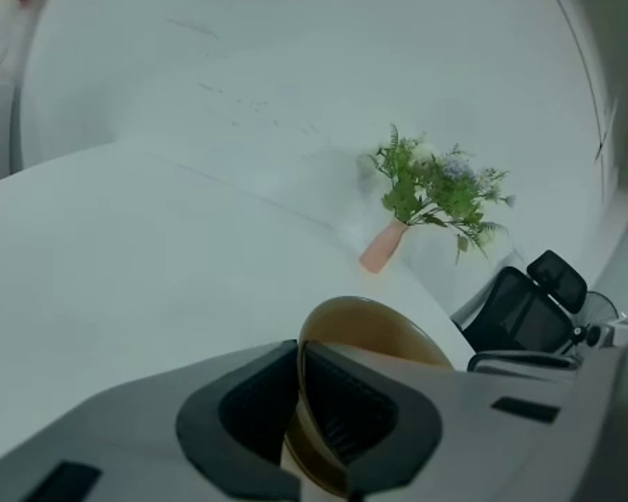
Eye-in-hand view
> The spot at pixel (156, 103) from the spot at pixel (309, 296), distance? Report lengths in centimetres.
51.4 centimetres
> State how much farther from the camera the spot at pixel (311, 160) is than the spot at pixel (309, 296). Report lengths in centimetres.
18.3 centimetres
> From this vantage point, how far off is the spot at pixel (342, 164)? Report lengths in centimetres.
50.0 centimetres
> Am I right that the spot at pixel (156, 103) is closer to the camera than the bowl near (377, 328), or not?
no
